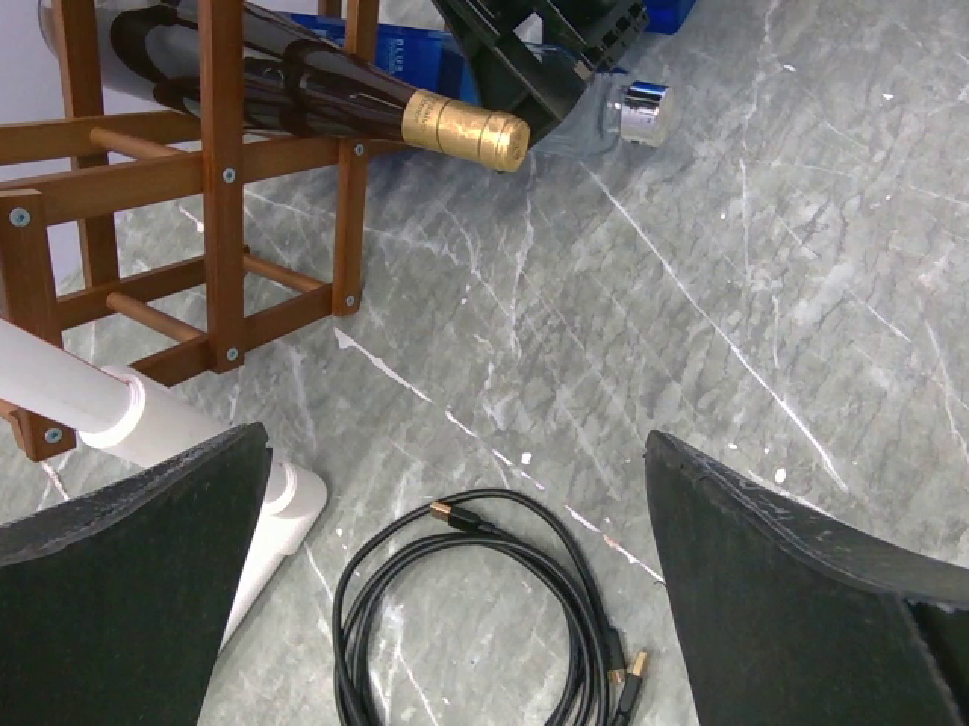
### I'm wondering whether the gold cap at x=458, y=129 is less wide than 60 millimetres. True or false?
true

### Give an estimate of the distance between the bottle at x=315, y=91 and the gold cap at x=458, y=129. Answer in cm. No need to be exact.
Roughly 9 centimetres.

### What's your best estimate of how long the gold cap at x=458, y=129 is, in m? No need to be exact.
close to 0.07 metres

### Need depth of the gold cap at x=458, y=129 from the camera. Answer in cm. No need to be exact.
About 34 centimetres from the camera.

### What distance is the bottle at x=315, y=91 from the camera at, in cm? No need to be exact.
That's 36 centimetres.

